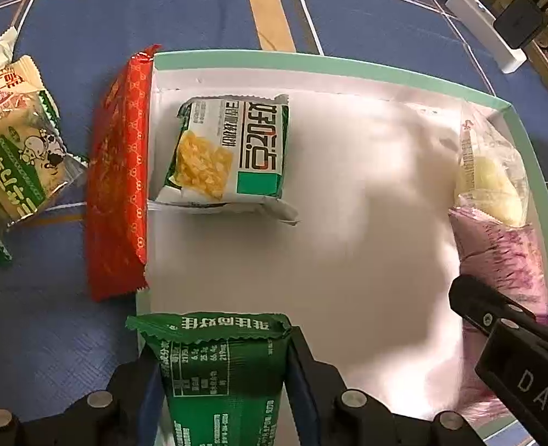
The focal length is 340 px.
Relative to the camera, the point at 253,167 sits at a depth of 15.3 cm.
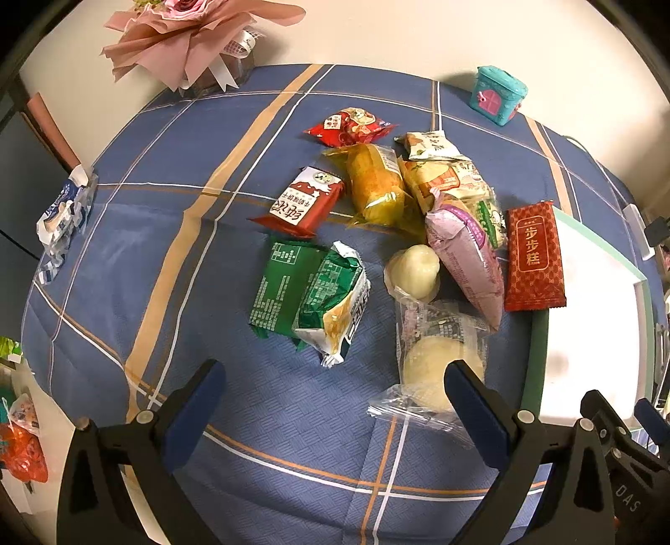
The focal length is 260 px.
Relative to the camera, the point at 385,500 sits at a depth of 14.1 cm.
